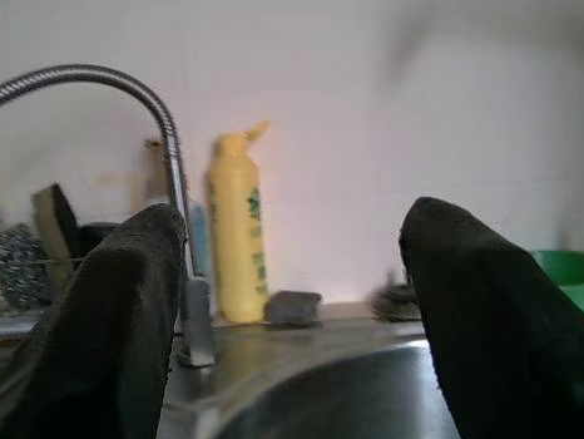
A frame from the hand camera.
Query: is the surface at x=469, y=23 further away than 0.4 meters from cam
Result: Yes.
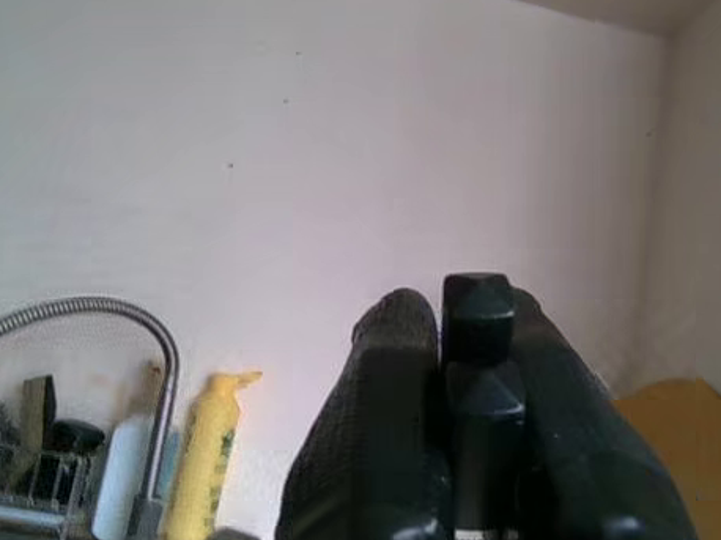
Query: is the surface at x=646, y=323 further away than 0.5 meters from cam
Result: Yes.
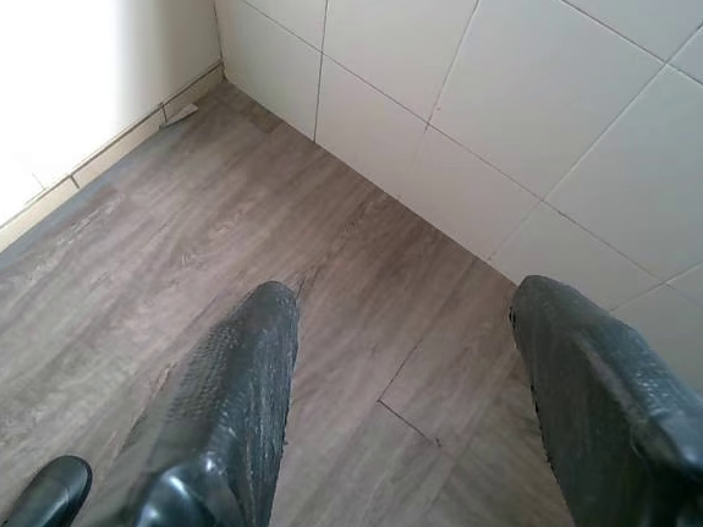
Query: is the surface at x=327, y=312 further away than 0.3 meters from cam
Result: Yes.
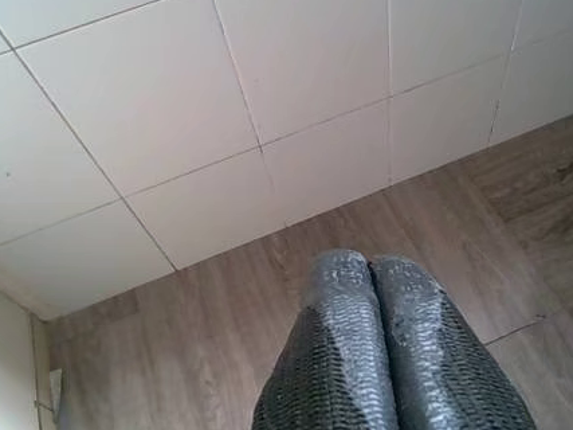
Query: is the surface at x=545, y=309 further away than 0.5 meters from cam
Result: Yes.
